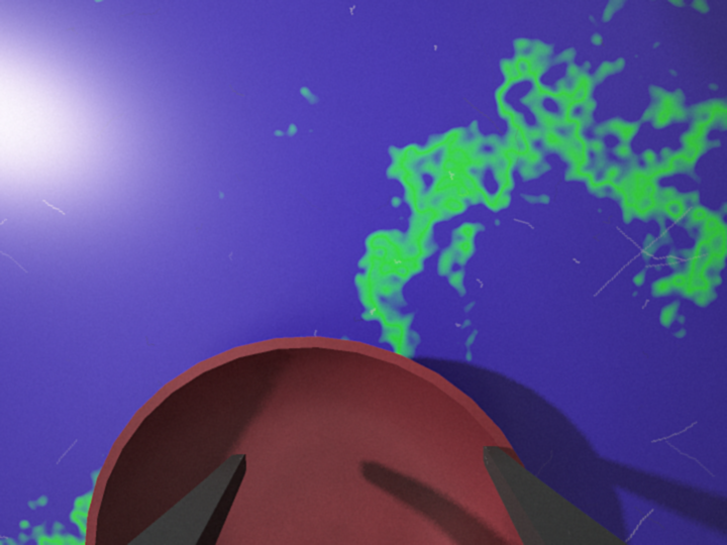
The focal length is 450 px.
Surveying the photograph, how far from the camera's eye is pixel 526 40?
0.461ft

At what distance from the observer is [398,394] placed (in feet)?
0.45

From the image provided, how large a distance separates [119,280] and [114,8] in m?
0.09

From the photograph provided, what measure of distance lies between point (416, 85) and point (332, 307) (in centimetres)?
7.5

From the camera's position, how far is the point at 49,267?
15.3 centimetres

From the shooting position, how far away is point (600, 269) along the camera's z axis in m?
0.14

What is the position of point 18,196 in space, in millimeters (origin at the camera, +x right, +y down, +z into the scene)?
(-115, -25, 151)

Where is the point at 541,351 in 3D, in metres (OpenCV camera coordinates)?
(0.058, 0.026, 0.147)

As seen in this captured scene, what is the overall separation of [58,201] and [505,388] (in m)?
0.16

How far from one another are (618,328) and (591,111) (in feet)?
0.23

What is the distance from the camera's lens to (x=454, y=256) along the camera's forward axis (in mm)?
146

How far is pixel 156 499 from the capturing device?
0.14m

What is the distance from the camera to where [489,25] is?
141mm

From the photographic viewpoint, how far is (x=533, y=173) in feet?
0.47
